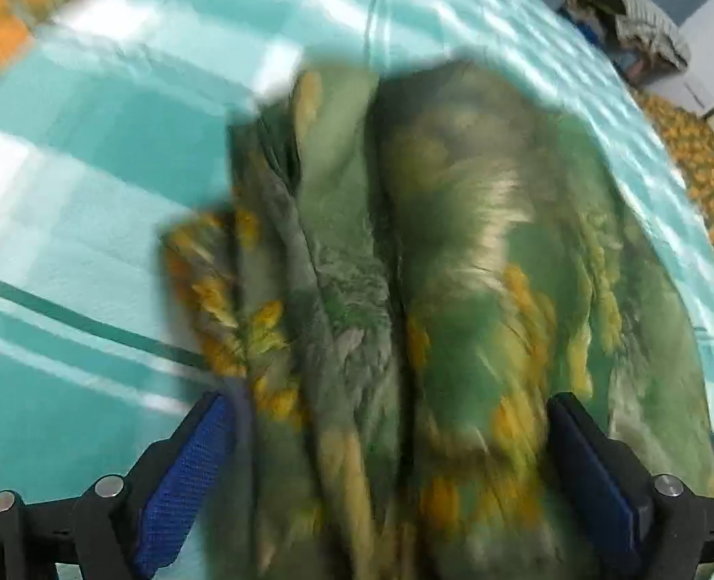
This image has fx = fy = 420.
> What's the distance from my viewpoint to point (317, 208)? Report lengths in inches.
Close to 5.2 in.
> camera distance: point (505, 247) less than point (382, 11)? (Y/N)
Y.
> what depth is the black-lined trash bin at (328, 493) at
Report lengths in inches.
I don't see the black-lined trash bin anywhere in the frame.
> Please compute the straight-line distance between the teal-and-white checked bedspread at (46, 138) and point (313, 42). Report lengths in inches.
The distance is about 8.9 in.
